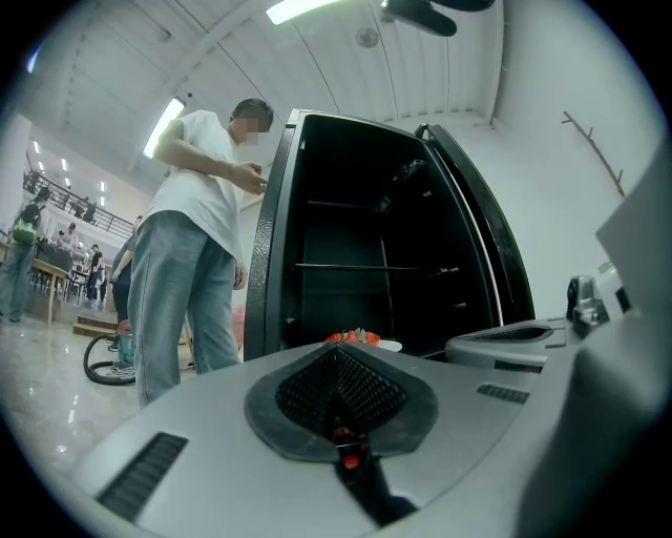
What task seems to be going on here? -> It seems that some red items are being put into or taken out of an open fridge.
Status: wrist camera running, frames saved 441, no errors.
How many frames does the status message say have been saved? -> 441 frames.
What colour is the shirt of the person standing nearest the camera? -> White.
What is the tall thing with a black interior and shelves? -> It looks like a fridge with its door open.
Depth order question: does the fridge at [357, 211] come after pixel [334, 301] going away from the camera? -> yes
